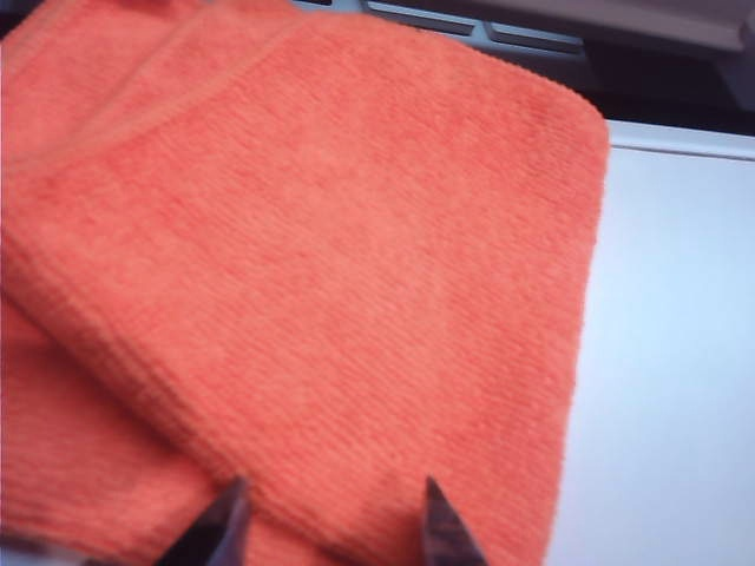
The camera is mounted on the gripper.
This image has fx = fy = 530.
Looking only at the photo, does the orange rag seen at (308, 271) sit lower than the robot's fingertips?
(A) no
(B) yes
A

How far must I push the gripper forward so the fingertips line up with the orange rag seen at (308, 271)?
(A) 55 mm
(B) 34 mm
A

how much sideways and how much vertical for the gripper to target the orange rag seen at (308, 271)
11 mm to the left, then 16 mm up

